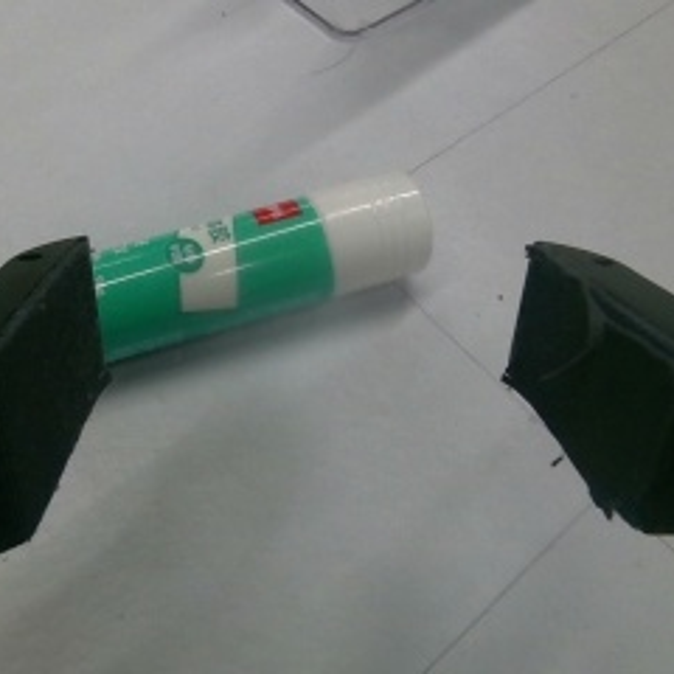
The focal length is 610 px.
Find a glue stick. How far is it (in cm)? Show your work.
Position in the image: (256, 262)
Opposite edges: (246, 212), (274, 312)
Size in pixels = sqrt((274 - 246)^2 + (312 - 212)^2) = 104 px
Real size ≈ 2.3 cm
Depth = focal length * real size / size in pixels = 610 * 2.3 / 104 = 13.5 cm
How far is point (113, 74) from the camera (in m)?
0.20
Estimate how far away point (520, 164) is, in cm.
17.8
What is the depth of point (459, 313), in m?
0.15
